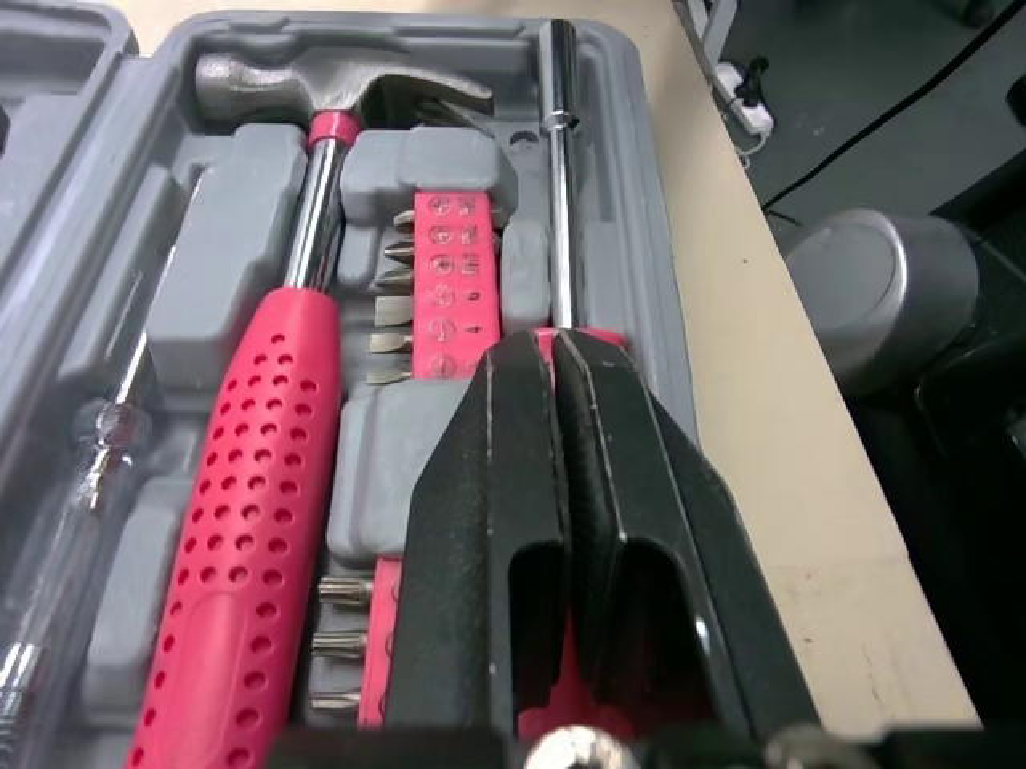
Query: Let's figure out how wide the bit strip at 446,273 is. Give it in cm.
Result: Looks like 1.6 cm.
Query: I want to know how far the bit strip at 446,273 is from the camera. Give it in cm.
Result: The depth is 12.0 cm.
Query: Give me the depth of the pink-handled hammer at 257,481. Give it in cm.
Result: Somewhere near 9.9 cm.
